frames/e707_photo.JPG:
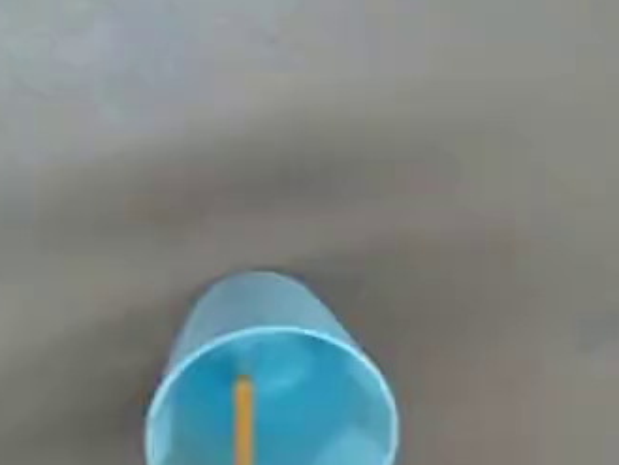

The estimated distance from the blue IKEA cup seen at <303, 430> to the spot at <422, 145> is 4.6 inches.
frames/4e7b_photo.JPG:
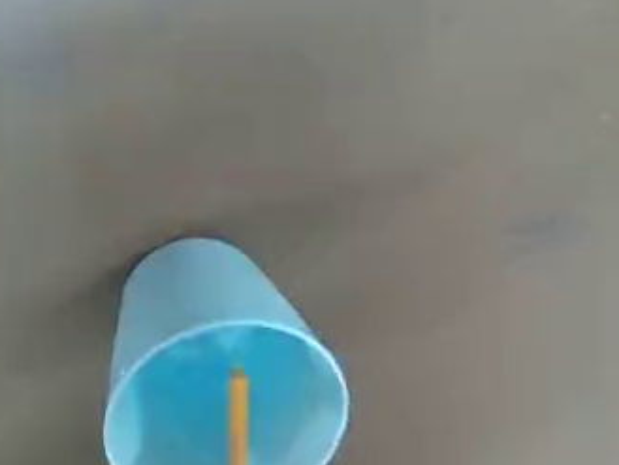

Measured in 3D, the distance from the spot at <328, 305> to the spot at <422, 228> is 2.0 inches.
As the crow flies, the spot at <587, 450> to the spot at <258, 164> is 9.2 inches.
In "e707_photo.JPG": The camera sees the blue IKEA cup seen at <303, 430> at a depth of 10.4 inches.
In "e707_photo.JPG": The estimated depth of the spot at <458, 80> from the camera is 11.3 inches.
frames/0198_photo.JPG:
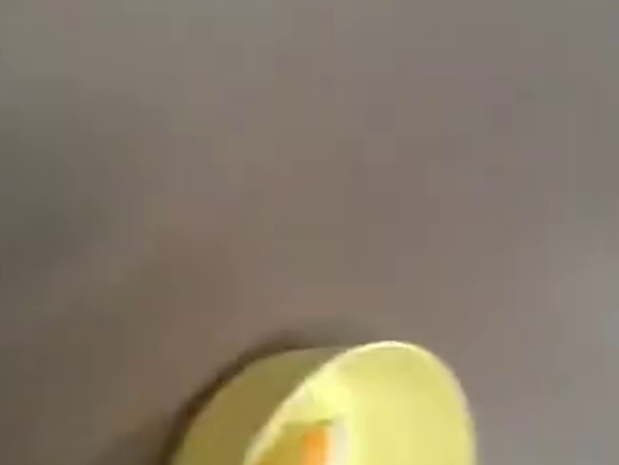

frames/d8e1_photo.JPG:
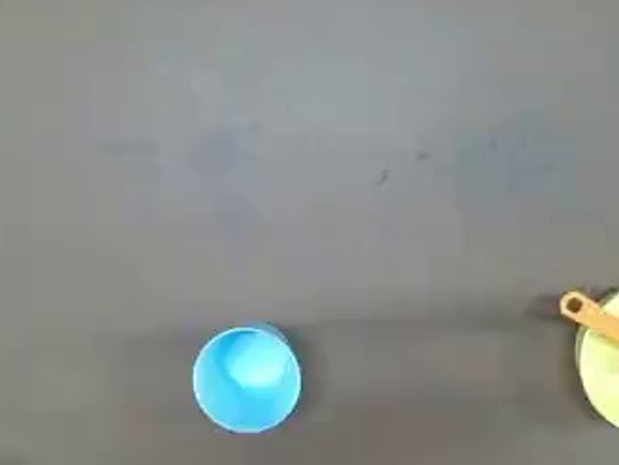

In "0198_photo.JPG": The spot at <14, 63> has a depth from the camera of 7.4 inches.
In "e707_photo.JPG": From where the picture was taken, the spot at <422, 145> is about 11.4 inches away.
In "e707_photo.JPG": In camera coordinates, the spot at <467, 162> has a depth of 11.5 inches.
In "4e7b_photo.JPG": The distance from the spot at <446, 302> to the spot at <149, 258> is 5.2 inches.
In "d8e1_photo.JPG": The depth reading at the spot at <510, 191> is 22.9 inches.
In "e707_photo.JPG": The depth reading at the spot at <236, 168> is 11.0 inches.
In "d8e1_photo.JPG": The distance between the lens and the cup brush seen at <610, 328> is 21.7 inches.
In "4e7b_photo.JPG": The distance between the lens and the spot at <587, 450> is 14.7 inches.
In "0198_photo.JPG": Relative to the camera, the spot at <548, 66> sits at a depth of 14.6 inches.
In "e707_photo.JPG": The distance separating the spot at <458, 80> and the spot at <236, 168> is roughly 3.6 inches.
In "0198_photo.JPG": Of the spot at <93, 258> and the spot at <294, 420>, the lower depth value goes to the spot at <93, 258>.
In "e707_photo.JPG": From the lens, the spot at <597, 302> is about 12.3 inches away.
